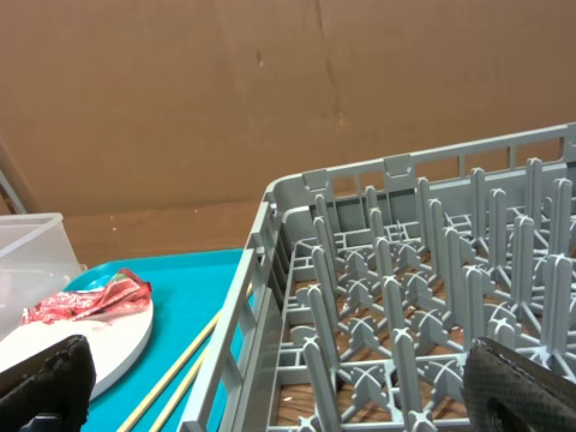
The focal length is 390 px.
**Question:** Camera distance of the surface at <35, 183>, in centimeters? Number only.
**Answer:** 86.9

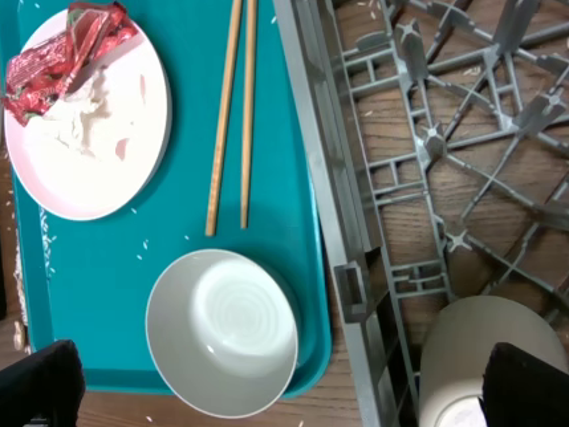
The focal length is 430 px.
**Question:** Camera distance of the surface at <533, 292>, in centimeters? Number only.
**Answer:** 26.9

